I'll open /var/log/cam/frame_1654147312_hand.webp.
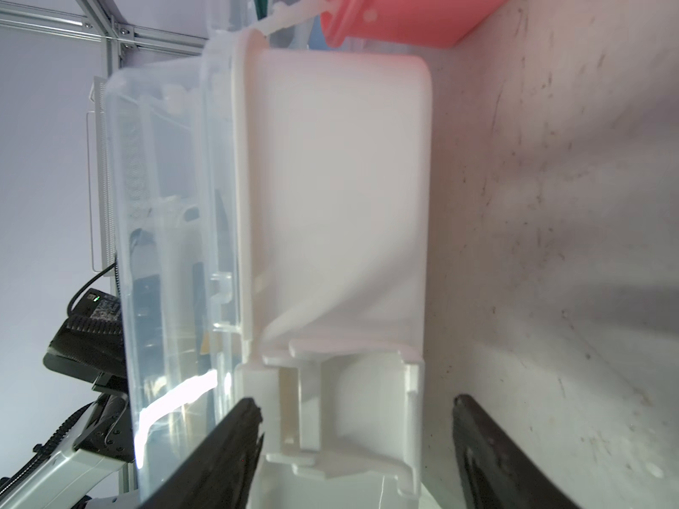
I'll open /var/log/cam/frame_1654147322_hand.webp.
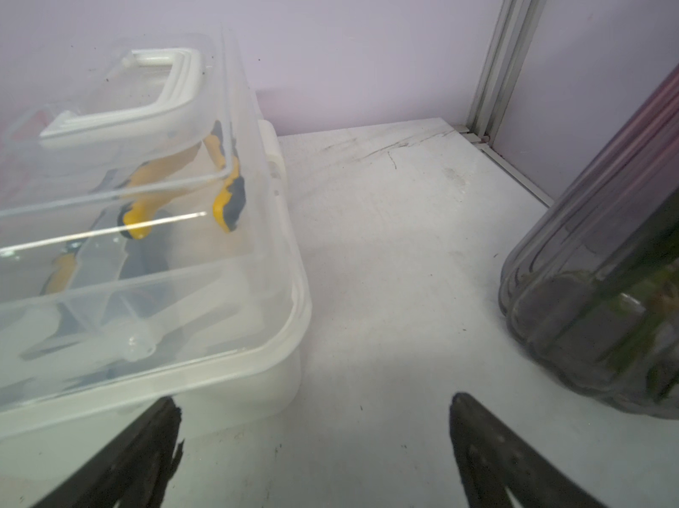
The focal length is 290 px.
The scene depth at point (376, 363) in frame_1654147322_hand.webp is 18 cm.
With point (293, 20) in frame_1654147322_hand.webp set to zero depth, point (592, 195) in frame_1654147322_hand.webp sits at -19 cm.
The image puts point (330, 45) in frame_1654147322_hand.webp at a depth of 37 cm.
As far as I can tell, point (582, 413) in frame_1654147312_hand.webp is 10 cm from the camera.
